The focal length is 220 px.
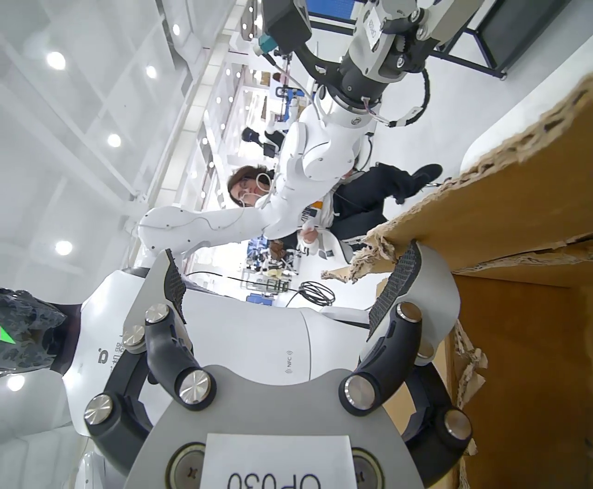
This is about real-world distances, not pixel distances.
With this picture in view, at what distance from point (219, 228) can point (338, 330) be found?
1.160 ft

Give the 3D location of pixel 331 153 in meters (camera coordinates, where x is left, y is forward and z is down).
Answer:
(-0.063, 0.300, -0.112)

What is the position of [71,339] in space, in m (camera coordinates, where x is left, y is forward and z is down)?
(0.403, 0.395, 0.197)

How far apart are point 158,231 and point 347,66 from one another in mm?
449

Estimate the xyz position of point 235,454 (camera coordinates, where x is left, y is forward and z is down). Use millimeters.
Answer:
(13, 54, 57)

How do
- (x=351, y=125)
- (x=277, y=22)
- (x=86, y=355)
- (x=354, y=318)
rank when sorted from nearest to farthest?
1. (x=277, y=22)
2. (x=351, y=125)
3. (x=86, y=355)
4. (x=354, y=318)

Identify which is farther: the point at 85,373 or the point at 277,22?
the point at 85,373

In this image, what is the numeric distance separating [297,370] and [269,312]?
0.414 ft

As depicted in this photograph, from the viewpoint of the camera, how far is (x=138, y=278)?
1.317ft

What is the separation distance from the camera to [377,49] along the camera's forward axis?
0.608 feet

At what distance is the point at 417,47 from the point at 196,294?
485mm

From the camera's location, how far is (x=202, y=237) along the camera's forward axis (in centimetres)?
51.5

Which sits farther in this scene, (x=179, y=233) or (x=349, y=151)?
(x=179, y=233)

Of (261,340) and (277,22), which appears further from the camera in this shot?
(261,340)

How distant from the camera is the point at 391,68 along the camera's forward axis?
195 mm

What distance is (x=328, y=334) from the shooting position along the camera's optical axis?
17.31 inches

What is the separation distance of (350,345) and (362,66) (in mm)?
444

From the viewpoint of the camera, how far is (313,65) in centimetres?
22.4

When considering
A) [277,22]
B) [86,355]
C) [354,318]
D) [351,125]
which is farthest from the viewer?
[354,318]

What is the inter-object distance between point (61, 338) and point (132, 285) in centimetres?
18.2

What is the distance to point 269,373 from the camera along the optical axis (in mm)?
391

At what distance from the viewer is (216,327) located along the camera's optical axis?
0.42 meters

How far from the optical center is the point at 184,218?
19.49 inches
